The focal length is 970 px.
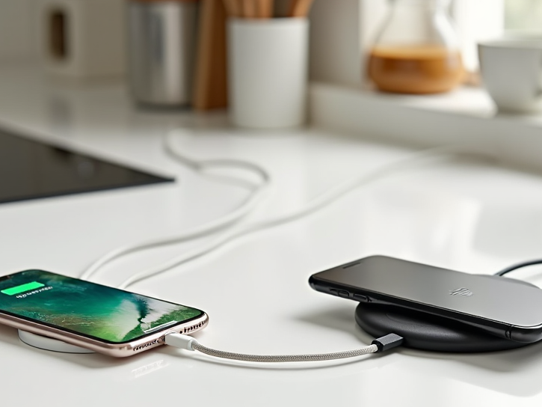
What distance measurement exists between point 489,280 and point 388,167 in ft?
1.65

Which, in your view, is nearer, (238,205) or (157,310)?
(157,310)

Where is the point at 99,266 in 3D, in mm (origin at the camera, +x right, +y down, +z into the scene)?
(-141, 52, 794)

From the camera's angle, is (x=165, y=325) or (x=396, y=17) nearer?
(x=165, y=325)

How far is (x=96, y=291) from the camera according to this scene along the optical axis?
68 cm

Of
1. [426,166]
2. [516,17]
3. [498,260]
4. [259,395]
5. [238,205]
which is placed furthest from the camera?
[516,17]

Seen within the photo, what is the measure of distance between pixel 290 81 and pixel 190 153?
0.79ft

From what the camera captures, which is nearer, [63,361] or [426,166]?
[63,361]

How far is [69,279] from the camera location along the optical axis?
712 mm

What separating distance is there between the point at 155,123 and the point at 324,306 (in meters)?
0.91

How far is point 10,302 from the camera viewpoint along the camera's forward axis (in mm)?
667

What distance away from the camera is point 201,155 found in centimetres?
130

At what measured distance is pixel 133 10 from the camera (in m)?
1.68

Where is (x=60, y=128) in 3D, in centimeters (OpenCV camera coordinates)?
(-33, -12, 154)

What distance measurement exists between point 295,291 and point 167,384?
200 millimetres

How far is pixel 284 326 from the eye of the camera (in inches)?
26.6

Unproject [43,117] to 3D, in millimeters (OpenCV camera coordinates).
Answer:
(-383, -144, 1641)

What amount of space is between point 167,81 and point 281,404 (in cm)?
118

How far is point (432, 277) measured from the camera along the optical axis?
2.25 ft

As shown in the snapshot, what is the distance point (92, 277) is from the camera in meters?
0.78

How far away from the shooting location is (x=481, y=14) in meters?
1.59

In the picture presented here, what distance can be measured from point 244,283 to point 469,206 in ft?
1.12

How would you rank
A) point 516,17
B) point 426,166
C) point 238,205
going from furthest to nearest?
point 516,17 → point 426,166 → point 238,205
